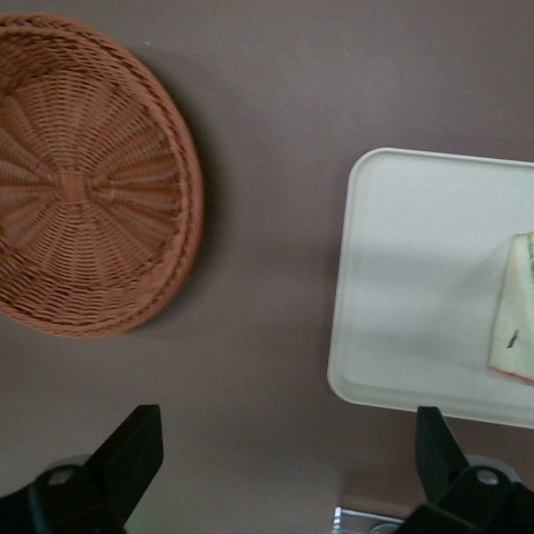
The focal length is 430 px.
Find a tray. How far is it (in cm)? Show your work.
Location: (431, 223)
Edge pixels: (500, 423), (526, 163)
Apparent size = √((526 - 500)² + (423 - 163)²) = 261 px
Actual size ≈ 26.9 cm
Depth = focal length × actual size / apparent size = 430 × 26.9 / 261 = 44.3 cm
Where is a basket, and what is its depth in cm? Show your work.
Location: (85, 180)
Edge pixels: (83, 26), (83, 336)
Apparent size = 336 - 26 = 310 px
Actual size ≈ 28.0 cm
Depth = focal length × actual size / apparent size = 430 × 28.0 / 310 = 38.8 cm
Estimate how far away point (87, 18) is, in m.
0.406
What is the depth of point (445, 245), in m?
0.420
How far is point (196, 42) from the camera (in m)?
0.400
